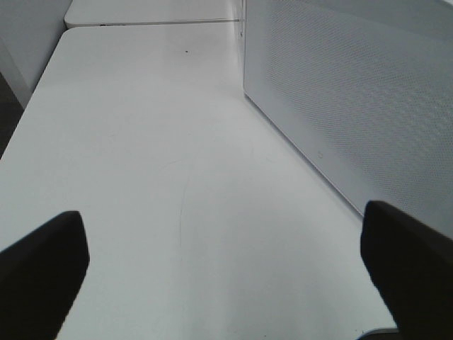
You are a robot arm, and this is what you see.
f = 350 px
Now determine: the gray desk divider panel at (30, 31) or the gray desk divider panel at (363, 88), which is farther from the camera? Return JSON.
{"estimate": "gray desk divider panel at (30, 31)"}
